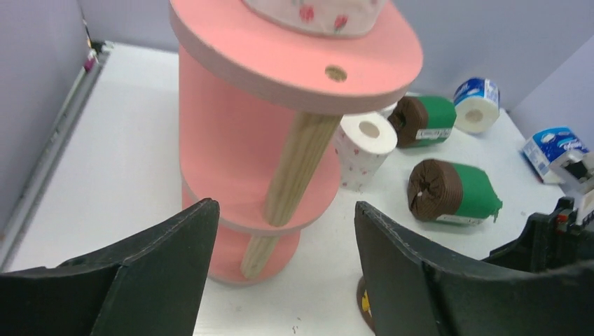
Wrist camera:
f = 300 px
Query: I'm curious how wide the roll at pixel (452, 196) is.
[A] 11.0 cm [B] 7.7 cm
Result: A
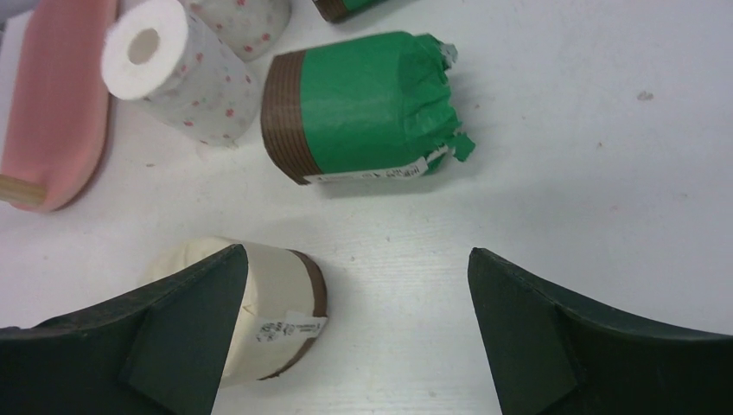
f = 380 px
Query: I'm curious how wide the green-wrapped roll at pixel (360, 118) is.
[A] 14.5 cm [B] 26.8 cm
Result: A
